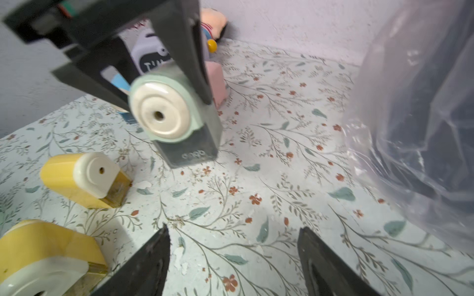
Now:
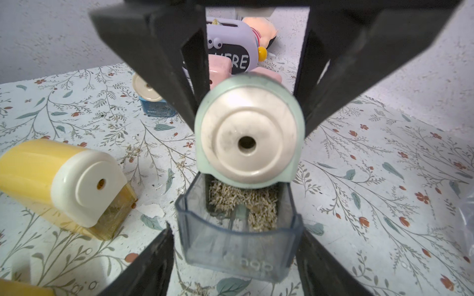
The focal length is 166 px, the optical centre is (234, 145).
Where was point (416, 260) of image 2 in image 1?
[321, 169]
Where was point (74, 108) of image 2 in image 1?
[74, 133]
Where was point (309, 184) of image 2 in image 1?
[253, 140]
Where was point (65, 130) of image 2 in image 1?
[72, 150]
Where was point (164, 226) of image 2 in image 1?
[153, 191]
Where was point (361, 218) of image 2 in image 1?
[287, 153]
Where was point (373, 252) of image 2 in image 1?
[292, 172]
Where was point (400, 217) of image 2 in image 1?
[317, 145]
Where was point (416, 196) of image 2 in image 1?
[333, 128]
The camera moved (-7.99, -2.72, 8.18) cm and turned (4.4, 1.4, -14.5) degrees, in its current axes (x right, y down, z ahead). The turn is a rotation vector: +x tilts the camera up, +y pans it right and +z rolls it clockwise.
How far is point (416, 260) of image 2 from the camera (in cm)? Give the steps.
Match in image 1: (321, 169)
Lens distortion: small, but non-square pixels can throw off triangulation
Depth ~ 17.7 cm
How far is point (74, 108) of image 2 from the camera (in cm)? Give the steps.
Match in image 1: (74, 133)
Lens distortion: small
Corrected for the turn = (74, 133) rotated by (-4.4, -1.4, 14.5) degrees = (75, 105)
Parallax in y = 105 - 108 = -3 px, too small to triangulate
Depth ~ 29.3 cm
